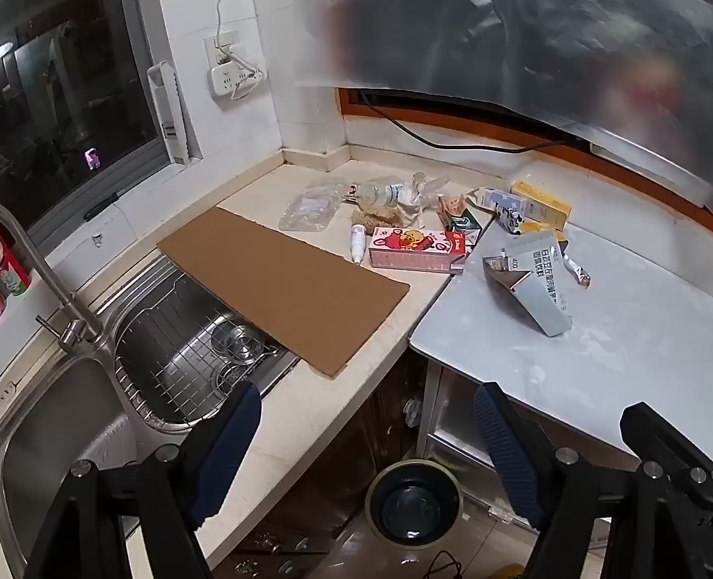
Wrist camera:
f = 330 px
Of the two, the yellow box at 539,202 and the corner worktop at 310,420, which one is farther back? Format: JSON
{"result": "yellow box"}
Looking at this photo, what's the depth of the plastic bottle at 378,193, in millimeters? Format: JSON
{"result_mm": 535}
Between the plastic bottle at 378,193 and the small white bottle at 359,242, how far is it, in millimeters? Format: JSON
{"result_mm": 100}
How far is the round bin at 413,503 from where the picture was taken, in millimeters? Format: JSON
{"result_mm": 839}
Could you estimate how far the small white bottle at 359,242 is from the camera, in millimeters? Format: JSON
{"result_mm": 501}
